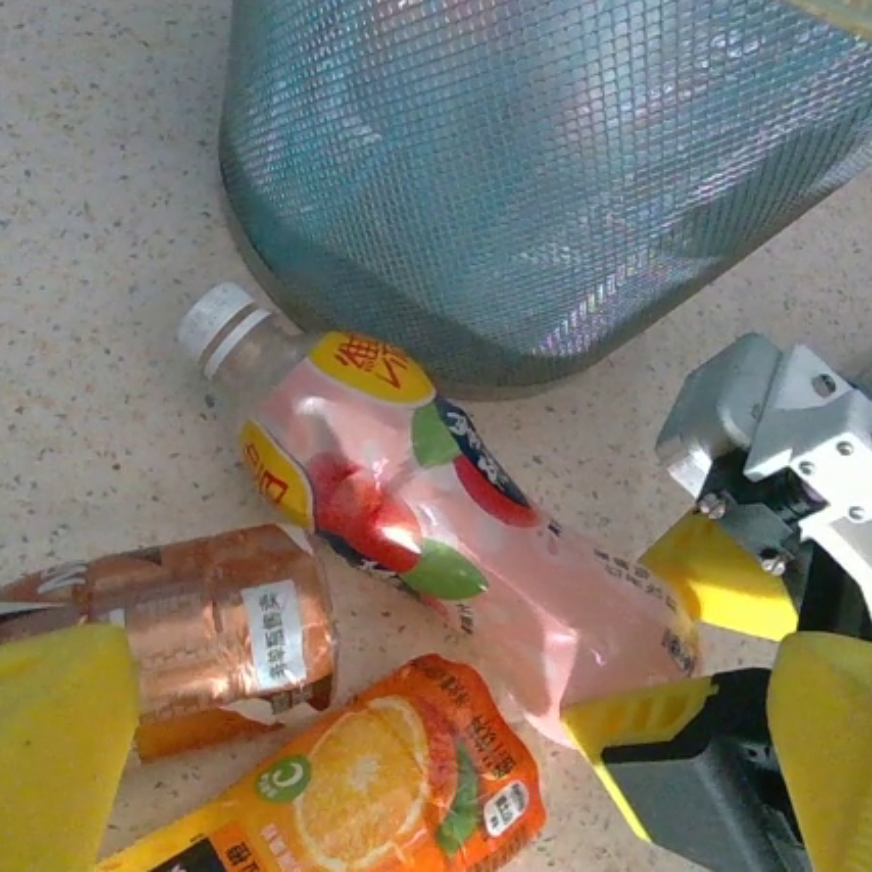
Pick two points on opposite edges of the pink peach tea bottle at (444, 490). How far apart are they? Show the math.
Physical span ≈ 5.4 cm
Edges: (373, 572), (483, 446)
Span in the image = √((483 − 373)² + (572 − 446)²) = 167 px
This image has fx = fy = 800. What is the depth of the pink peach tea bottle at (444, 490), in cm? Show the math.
Depth = focal length × physical span / span in the image = 800 × 5.4 / 167 = 25.9 cm
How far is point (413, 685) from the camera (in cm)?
23.0
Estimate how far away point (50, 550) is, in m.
0.259
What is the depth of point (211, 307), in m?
0.263
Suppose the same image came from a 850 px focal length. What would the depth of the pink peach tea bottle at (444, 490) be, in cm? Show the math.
Depth = focal length × physical span / span in the image = 850 × 5.4 / 167 = 27.5 cm
